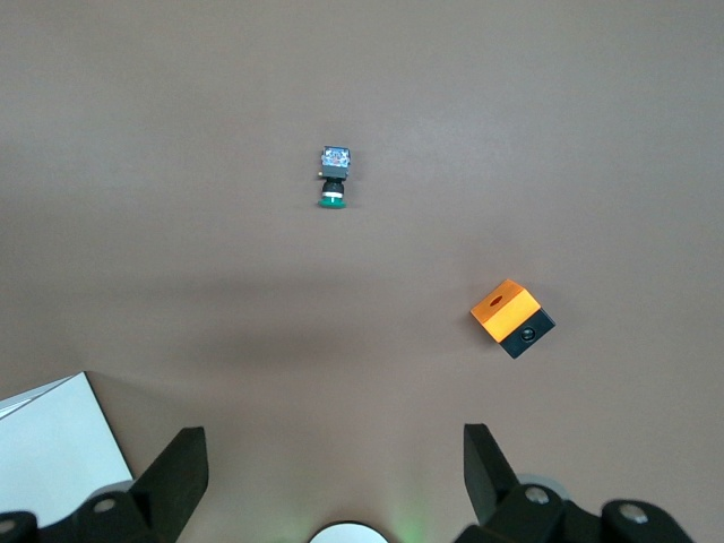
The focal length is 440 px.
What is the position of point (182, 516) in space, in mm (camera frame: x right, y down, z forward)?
(-54, 72, 128)

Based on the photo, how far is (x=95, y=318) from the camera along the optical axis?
2.139ft

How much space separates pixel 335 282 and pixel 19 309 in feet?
1.568

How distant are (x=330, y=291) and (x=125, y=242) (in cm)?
30.8

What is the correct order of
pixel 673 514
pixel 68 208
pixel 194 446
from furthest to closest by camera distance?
pixel 673 514
pixel 68 208
pixel 194 446

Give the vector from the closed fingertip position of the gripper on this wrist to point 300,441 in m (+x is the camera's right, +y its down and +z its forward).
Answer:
(-0.089, 0.203, 0.516)

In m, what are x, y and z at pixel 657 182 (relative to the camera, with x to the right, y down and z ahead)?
(0.406, -0.126, 0.601)

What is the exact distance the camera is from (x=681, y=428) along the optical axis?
66.2 centimetres

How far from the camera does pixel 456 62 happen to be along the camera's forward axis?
58.0cm

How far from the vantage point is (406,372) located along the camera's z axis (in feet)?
2.155

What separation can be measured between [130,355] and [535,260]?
2.026 feet

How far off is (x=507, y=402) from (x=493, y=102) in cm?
43.4

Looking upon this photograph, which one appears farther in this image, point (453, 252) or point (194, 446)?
point (453, 252)

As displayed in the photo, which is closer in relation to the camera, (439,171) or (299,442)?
(439,171)

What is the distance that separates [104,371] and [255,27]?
54.8 cm

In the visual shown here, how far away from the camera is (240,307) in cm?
64.5

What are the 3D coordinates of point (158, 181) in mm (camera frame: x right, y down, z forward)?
(-291, -130, 616)

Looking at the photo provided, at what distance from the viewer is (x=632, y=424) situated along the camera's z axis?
2.175 feet

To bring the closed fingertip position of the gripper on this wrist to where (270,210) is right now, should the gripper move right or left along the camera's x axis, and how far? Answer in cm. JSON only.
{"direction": "left", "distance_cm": 12.2}

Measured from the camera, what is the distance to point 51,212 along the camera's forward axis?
0.626m

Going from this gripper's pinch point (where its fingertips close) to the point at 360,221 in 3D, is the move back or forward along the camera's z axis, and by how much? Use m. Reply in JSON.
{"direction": "forward", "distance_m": 0.456}

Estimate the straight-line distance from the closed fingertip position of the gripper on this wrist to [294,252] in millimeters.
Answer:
483

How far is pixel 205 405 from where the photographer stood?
0.672 meters

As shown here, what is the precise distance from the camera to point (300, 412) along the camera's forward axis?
671 millimetres

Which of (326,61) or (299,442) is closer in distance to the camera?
(326,61)

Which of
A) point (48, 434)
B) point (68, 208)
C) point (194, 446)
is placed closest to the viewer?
point (194, 446)

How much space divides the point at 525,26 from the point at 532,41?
0.021 m
